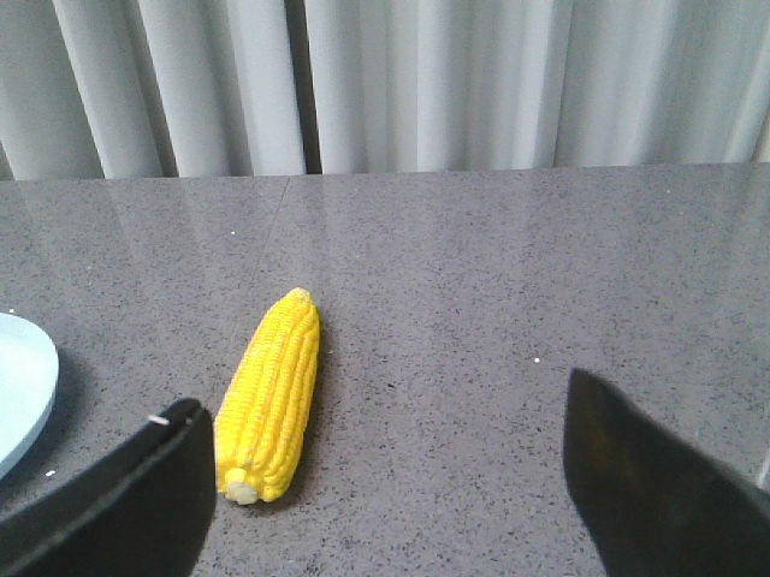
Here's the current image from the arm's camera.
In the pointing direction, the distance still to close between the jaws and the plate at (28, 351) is 0.282 meters.
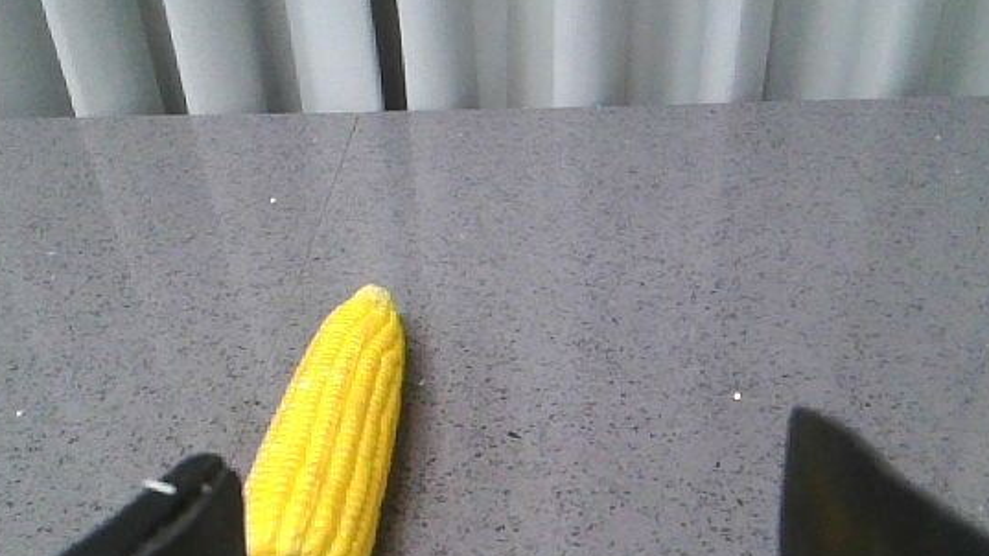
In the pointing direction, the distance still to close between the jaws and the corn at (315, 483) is 0.177 meters.
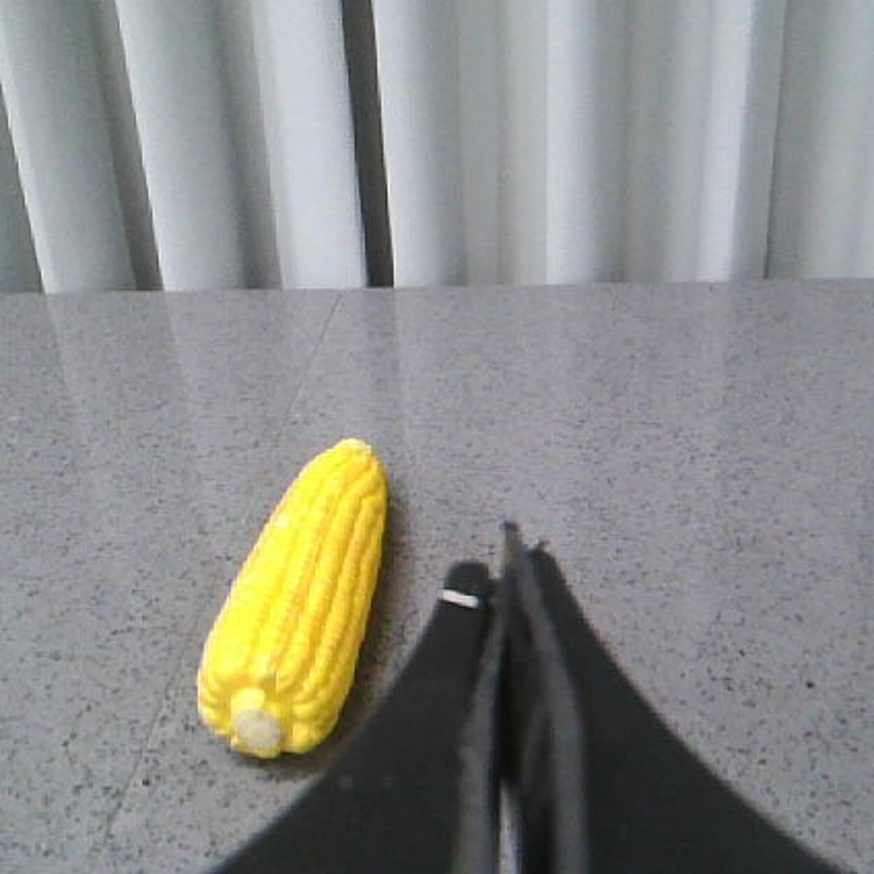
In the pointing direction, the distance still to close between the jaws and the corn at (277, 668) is 0.172 meters.
